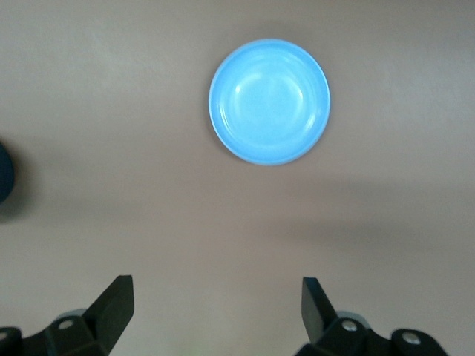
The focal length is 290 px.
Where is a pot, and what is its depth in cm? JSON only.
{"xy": [4, 170], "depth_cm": 51.6}
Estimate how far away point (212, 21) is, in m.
0.474
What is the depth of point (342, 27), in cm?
47.0
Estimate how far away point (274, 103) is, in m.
0.488
